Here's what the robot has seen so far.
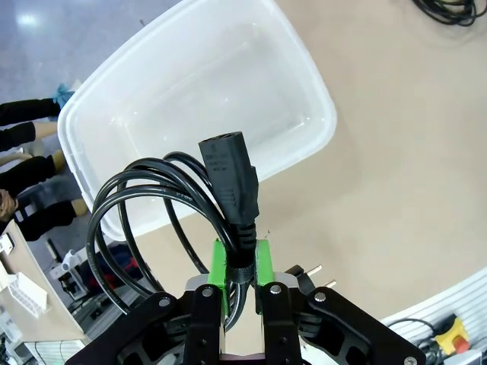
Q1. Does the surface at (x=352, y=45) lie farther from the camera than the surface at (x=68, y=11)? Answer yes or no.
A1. no

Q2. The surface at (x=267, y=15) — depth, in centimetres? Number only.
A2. 24.0

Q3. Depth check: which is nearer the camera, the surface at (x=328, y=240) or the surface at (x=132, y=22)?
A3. surface at (x=328, y=240)

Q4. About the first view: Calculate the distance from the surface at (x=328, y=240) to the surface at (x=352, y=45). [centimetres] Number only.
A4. 28.3

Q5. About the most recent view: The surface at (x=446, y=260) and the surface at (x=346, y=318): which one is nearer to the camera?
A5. surface at (x=346, y=318)

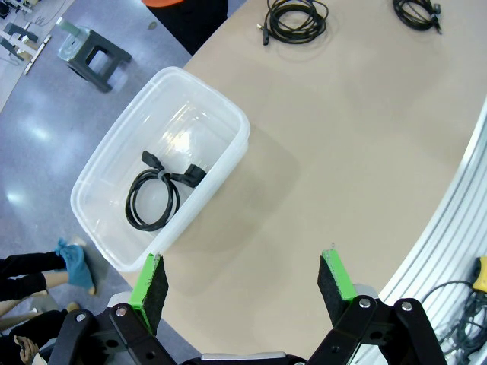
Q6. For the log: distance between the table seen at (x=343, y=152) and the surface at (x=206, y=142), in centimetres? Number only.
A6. 26.0

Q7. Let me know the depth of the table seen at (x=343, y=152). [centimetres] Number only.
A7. 47.5

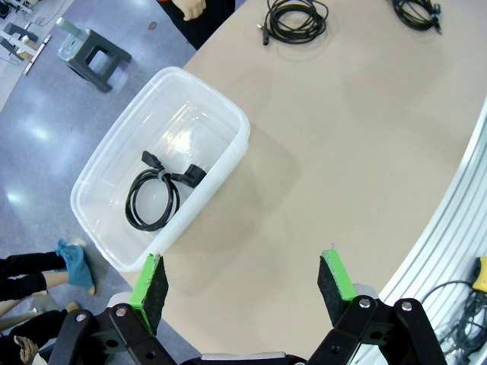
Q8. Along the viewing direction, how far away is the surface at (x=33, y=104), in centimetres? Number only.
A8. 195.7

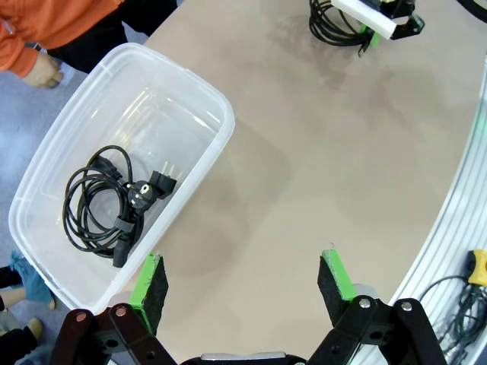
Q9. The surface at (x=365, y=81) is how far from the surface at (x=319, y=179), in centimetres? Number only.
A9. 19.1

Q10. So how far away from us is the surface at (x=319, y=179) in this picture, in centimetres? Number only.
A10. 39.9

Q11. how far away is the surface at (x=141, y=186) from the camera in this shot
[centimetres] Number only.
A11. 33.6

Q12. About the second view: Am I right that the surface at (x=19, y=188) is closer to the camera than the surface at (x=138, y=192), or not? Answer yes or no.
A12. no

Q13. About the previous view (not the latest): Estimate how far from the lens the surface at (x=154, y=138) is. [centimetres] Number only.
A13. 53.7

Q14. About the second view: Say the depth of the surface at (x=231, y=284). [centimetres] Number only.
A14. 48.8

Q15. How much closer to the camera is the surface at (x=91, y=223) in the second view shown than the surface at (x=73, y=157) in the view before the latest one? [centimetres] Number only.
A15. 126.3

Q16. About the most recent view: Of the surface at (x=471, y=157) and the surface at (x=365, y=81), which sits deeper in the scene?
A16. surface at (x=471, y=157)

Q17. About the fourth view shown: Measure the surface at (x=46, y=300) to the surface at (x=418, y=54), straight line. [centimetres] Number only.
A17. 193.5

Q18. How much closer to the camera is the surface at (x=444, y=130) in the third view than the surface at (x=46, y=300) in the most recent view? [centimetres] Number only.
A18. 79.5

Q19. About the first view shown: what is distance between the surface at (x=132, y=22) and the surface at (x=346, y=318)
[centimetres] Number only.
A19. 164.5

